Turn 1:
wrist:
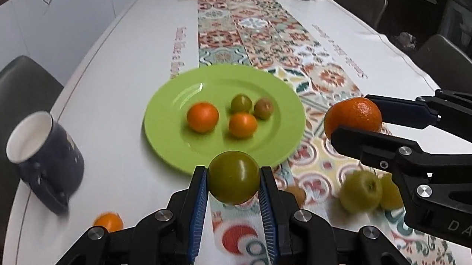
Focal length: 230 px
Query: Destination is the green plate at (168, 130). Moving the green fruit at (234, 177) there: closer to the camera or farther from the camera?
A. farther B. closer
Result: A
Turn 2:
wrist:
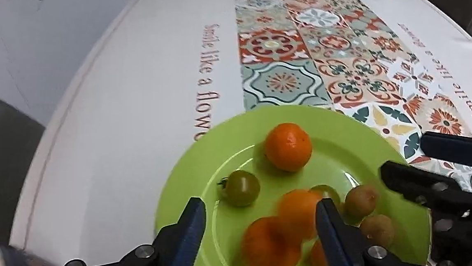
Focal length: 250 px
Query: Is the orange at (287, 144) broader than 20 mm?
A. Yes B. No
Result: A
